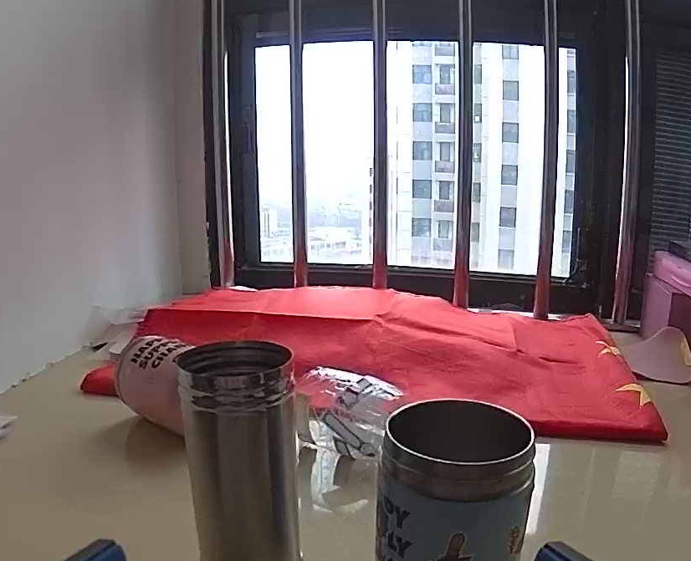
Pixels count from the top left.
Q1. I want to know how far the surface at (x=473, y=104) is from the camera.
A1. Its depth is about 36.7 inches.

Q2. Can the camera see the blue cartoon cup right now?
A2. Yes

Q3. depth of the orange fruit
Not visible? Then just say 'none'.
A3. none

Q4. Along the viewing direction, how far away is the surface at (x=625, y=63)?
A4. Roughly 35.2 inches.

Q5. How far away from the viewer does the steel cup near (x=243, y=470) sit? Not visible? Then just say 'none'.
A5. I'd say 12.6 inches.

